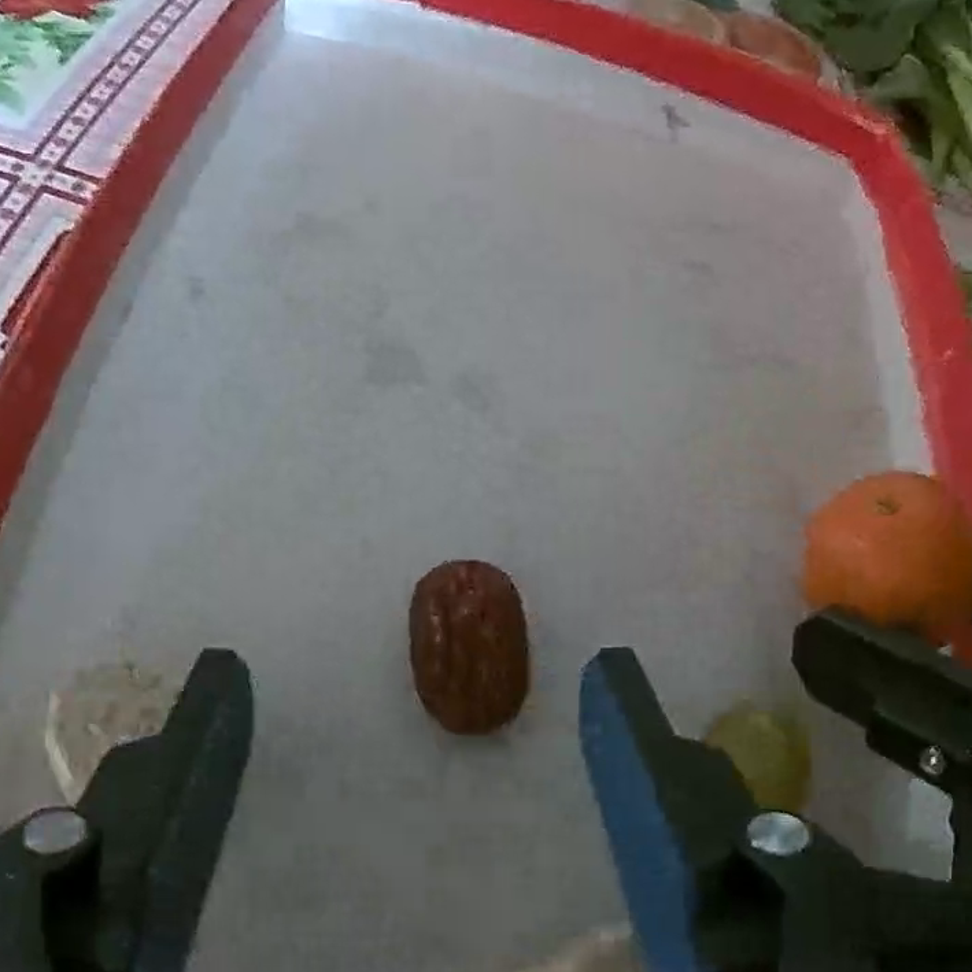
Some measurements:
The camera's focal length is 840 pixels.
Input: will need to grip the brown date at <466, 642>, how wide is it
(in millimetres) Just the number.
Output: 20
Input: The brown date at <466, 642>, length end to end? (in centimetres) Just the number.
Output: 2.9
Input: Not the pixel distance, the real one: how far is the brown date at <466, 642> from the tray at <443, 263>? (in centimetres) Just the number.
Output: 9.7
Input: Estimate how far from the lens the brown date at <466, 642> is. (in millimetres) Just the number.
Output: 137
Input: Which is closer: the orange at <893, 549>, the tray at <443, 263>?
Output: orange
